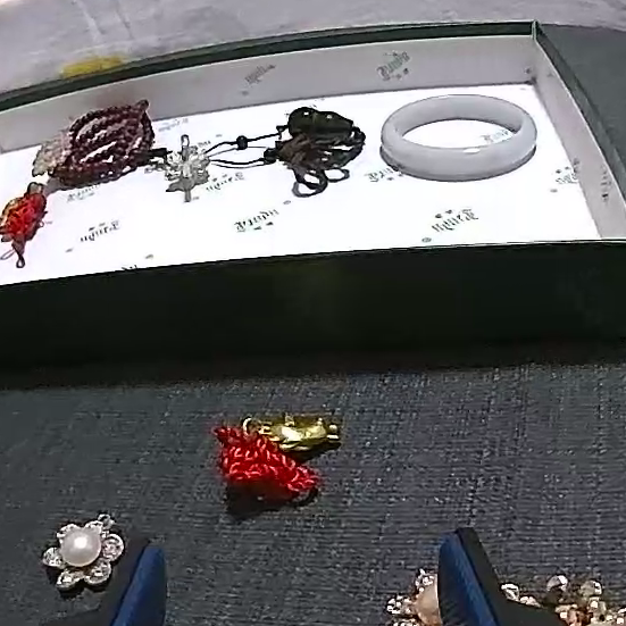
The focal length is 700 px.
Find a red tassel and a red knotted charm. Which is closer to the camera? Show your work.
Red tassel: pixel (251, 462), depth ≈ 17.2 cm
Red knotted charm: pixel (24, 211), depth ≈ 29.9 cm
Depths: 17.2 < 29.9
Answer: red tassel
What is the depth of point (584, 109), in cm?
24.2
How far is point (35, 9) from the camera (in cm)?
58.0
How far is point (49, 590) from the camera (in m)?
0.17
